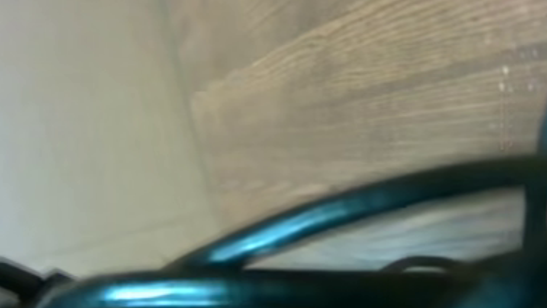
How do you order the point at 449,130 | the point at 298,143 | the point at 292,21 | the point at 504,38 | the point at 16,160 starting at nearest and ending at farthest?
1. the point at 504,38
2. the point at 449,130
3. the point at 292,21
4. the point at 298,143
5. the point at 16,160

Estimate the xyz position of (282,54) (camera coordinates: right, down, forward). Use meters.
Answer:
(0.011, -0.114, 0.545)

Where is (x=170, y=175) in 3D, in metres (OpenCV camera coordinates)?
(-0.193, 0.040, 0.910)

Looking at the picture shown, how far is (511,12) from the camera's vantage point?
10.74 inches

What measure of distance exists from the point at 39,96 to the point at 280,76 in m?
0.48

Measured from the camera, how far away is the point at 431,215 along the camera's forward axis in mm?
375

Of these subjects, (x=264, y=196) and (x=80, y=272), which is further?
(x=80, y=272)

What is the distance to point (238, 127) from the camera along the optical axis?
0.72 metres

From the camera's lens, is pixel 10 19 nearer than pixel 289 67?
No

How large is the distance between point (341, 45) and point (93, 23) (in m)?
0.58

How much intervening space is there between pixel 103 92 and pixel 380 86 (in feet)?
2.00

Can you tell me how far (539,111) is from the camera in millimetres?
270

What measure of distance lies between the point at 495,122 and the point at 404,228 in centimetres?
14.5

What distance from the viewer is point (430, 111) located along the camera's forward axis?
1.153ft

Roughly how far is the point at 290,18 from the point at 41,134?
20.73 inches

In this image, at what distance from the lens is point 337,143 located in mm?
480

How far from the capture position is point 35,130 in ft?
2.68

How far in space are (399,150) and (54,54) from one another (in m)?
0.67

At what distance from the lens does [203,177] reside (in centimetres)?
93.7

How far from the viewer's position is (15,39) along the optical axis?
809 mm

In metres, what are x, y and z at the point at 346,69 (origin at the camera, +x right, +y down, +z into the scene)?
(0.068, -0.079, 0.438)

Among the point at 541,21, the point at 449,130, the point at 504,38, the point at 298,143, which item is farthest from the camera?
the point at 298,143

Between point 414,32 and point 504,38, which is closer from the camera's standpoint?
point 504,38
